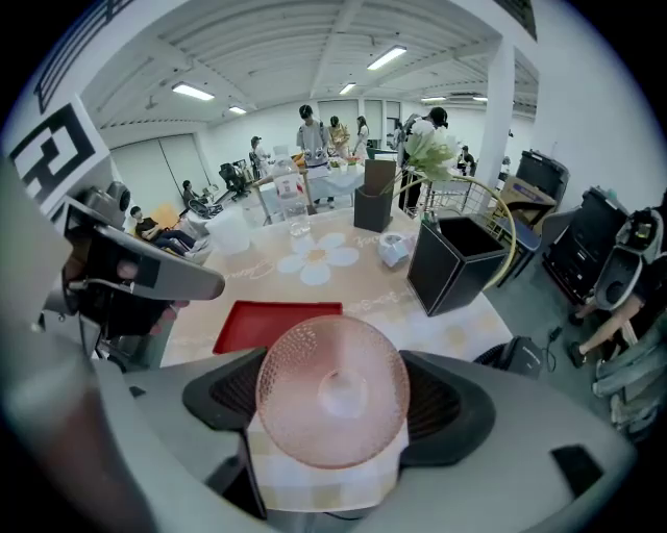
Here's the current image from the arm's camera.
Q: Along the viewing direction, how far away is the black box near column 459, row 265, in inches? Roughly is fine. Digits only.
A: 5
Q: How far does the camera sit from the red tray near column 276, row 325, in inches? Roughly is fine. Digits only.
A: 9
Q: Range to the spot at pixel column 279, row 225, in inches? Roughly is fine. Digits only.
A: 19
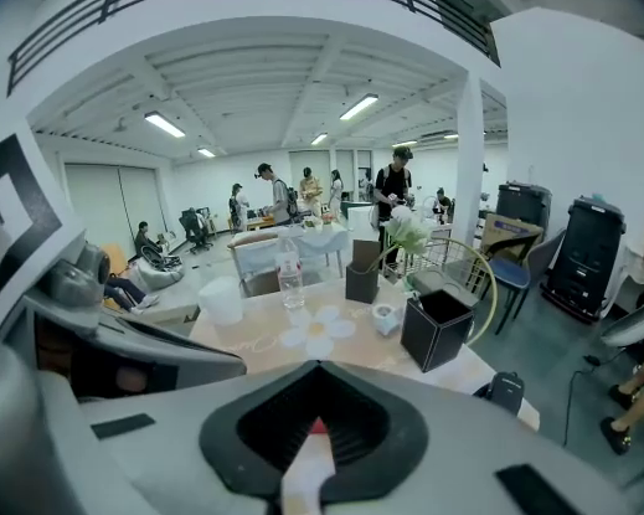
Q: Along the viewing direction, how far away is the spot at pixel column 185, row 225, in inches? Roughly is fine. Digits only.
A: 145
Q: How far does the camera sit from the spot at pixel column 259, row 186, in inches? Roughly is fine. Digits only.
A: 189
Q: Range to the spot at pixel column 357, row 109, in inches? Roughly is fine. Digits only.
A: 105
